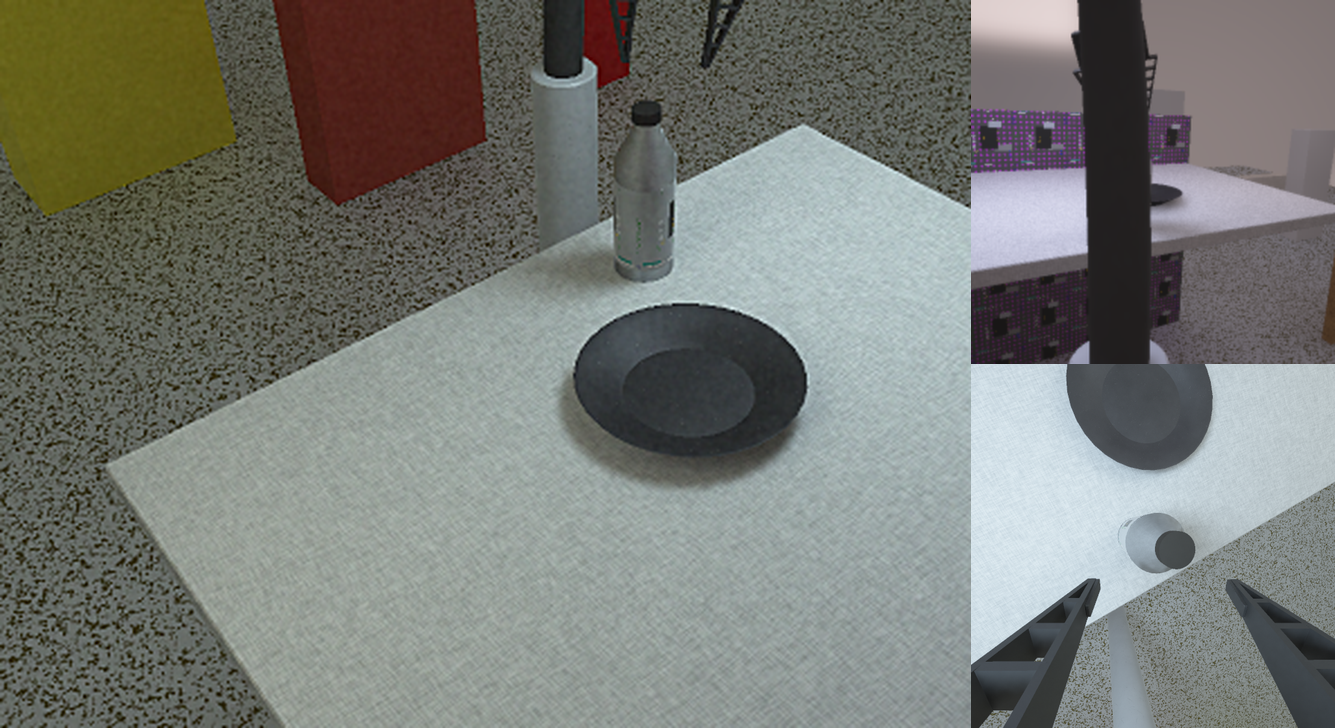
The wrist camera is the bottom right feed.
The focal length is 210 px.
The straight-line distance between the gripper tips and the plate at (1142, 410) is 310 millimetres.
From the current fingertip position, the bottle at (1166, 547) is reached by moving 5 millimetres right, 6 millimetres up and 41 millimetres forward.
